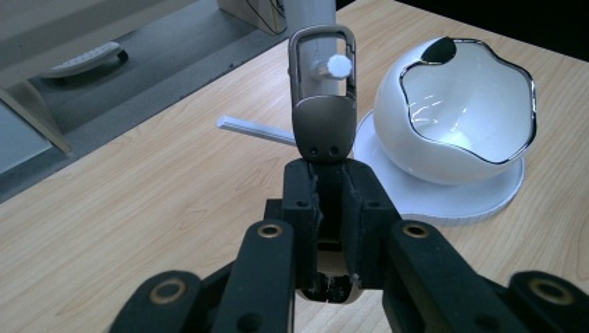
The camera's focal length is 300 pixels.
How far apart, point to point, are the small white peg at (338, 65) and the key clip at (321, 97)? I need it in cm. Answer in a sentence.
I'd say 1.2 cm.
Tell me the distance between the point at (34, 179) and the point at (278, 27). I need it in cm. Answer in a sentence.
It's about 137.6 cm.
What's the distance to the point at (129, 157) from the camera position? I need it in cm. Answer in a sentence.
I'd estimate 37.5 cm.
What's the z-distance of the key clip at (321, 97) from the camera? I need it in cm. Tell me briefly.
Somewhere near 10.5 cm.
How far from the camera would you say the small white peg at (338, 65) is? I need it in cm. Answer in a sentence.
The small white peg at (338, 65) sits about 9.9 cm away.
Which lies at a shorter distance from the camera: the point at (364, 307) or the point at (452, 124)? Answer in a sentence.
That would be the point at (364, 307).
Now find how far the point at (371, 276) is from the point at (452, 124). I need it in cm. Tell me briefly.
Around 28.2 cm, point to point.
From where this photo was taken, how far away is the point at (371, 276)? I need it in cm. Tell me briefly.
Depth: 8.3 cm.
